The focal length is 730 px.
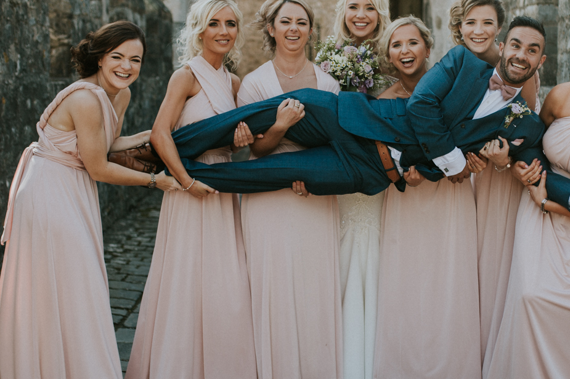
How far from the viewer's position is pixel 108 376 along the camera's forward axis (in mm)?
3017

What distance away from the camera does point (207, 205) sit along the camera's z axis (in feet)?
10.8

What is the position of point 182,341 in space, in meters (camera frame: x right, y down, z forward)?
(-0.45, 0.68, 3.29)

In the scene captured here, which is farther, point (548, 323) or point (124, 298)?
point (124, 298)

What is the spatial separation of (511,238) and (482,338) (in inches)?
18.9

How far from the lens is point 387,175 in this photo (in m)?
3.17

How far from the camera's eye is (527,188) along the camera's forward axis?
3.16 m

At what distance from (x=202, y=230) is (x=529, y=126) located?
1.50 meters

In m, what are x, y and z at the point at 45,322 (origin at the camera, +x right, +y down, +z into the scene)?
(-0.93, 0.52, 2.94)

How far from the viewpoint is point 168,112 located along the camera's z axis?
3284mm

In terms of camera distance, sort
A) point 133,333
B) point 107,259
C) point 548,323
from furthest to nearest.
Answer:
point 107,259 → point 133,333 → point 548,323

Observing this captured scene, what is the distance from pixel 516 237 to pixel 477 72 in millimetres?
750

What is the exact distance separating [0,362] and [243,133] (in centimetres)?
133

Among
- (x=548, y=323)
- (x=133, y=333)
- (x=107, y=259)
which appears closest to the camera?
(x=548, y=323)

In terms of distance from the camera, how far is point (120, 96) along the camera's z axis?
341 centimetres

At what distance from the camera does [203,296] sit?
130 inches

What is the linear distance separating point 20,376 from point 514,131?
7.33 ft

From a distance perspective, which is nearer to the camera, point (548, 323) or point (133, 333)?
point (548, 323)

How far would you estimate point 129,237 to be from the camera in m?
6.65

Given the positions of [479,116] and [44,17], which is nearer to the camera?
[479,116]

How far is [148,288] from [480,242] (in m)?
1.53

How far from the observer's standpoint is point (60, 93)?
3051 mm

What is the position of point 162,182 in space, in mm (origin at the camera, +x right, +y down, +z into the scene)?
(-530, -32, 3227)
